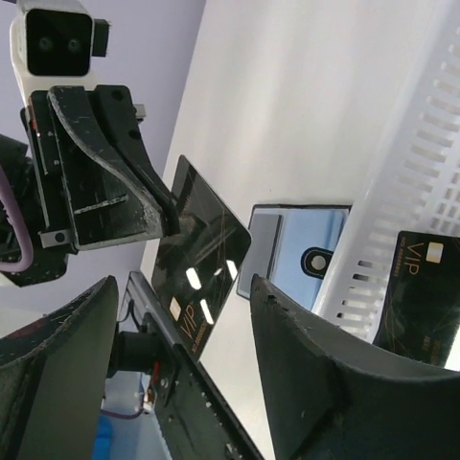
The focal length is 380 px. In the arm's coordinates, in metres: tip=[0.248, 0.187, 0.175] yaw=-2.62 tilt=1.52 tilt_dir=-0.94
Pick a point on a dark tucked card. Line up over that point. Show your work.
Dark tucked card: at (437, 270)
Where the gripper would land: (437, 334)
Error right in the picture ~ 0.014 m
Error up in the picture ~ 0.032 m
Picture right, in the arm's axes = (cos(yaw), sin(yaw)) = (cos(-2.62), sin(-2.62)) = (-0.867, -0.498)
Picture up, in the arm's axes = (-sin(yaw), cos(yaw)) = (0.498, -0.867)
Move = error right * picture right + error up * picture up = 0.014 * (-0.867, -0.498) + 0.032 * (0.498, -0.867) = (0.004, -0.035) m
Goal = tip + move = (0.248, 0.187) + (0.004, -0.035) = (0.252, 0.152) m
Length of the move = sqrt(0.004**2 + (-0.035)**2) = 0.035 m
Lined up before moving (within 0.02 m)? 0.035 >= 0.02, so no
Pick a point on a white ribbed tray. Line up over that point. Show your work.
White ribbed tray: at (433, 182)
Where the gripper would land: (437, 334)
Error right in the picture ~ 0.028 m
Error up in the picture ~ 0.090 m
Picture right, in the arm's axes = (cos(yaw), sin(yaw)) = (cos(-2.62), sin(-2.62)) = (-0.867, -0.498)
Picture up, in the arm's axes = (-sin(yaw), cos(yaw)) = (0.498, -0.867)
Move = error right * picture right + error up * picture up = 0.028 * (-0.867, -0.498) + 0.090 * (0.498, -0.867) = (0.021, -0.092) m
Goal = tip + move = (0.248, 0.187) + (0.021, -0.092) = (0.269, 0.095) m
Length of the move = sqrt(0.021**2 + (-0.092)**2) = 0.094 m
Lined up before moving (within 0.02 m)? 0.094 >= 0.02, so no
